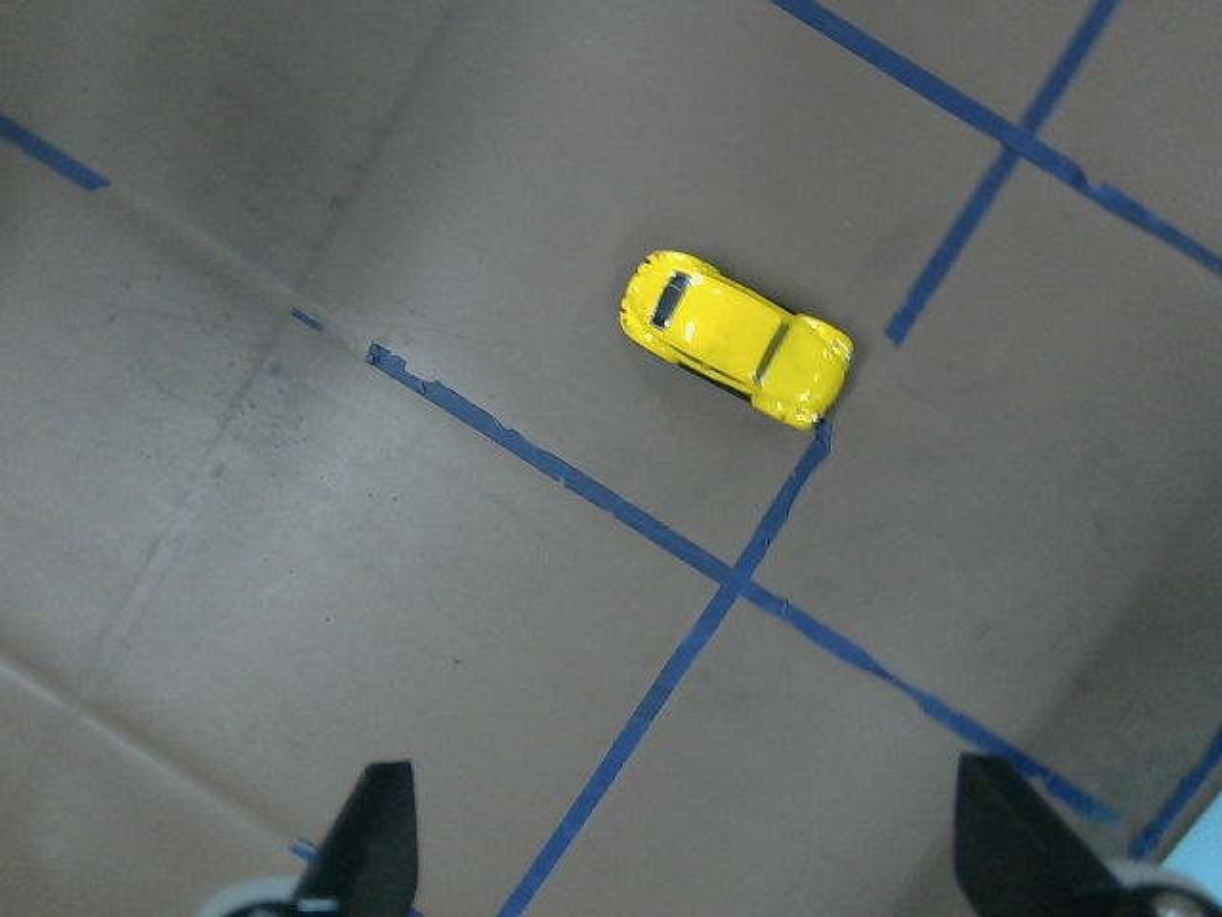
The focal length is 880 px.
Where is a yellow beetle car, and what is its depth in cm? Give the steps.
Pixel: (697, 319)
Opposite edges: (629, 284), (839, 389)
Span in pixels = √((839 − 629)² + (389 − 284)²) = 235 px
Actual span ≈ 10.6 cm
Depth = focal length × actual span ÷ span in pixels = 880 × 10.6 ÷ 235 = 39.7 cm
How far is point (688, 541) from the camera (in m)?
0.430
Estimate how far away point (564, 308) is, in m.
0.422
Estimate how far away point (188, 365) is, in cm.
43.5
